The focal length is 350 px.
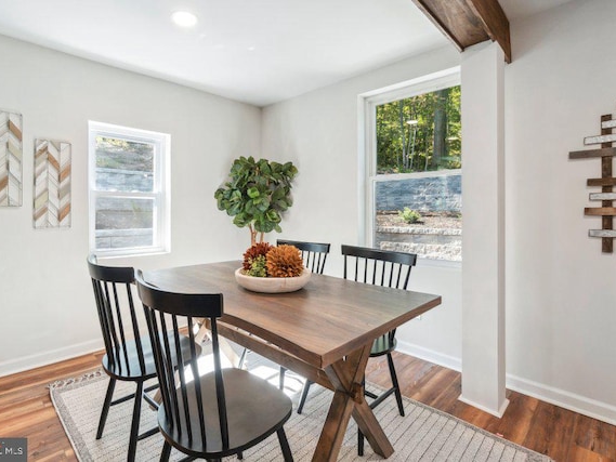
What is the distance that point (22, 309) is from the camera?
258cm

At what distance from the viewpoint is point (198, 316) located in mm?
1031

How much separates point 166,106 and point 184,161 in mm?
545

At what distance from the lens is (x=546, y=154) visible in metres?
2.23

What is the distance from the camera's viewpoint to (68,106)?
2757 millimetres

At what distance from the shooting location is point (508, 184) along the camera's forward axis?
2380mm

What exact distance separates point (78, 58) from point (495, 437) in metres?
3.93

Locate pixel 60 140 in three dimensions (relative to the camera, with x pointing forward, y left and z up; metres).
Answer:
(2.72, 1.98, 0.73)

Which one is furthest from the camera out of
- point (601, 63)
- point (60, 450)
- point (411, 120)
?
point (411, 120)

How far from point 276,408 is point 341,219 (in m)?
2.29

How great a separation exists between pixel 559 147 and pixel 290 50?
2.00 metres

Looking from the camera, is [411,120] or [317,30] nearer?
[317,30]

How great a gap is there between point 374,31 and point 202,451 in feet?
8.73

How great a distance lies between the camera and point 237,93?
145 inches

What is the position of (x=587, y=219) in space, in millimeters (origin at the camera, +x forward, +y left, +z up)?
(2099, -1652, 71)

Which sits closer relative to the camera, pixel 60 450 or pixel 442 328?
pixel 60 450

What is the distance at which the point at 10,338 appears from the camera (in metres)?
2.53

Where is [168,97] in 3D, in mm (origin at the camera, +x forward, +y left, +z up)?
(3349, 1366, 1301)

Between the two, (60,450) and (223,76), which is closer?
(60,450)

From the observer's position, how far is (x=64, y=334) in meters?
2.78

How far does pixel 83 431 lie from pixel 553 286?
9.46ft

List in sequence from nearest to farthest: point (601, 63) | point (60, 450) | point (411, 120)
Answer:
1. point (60, 450)
2. point (601, 63)
3. point (411, 120)

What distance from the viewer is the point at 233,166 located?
3.71 meters
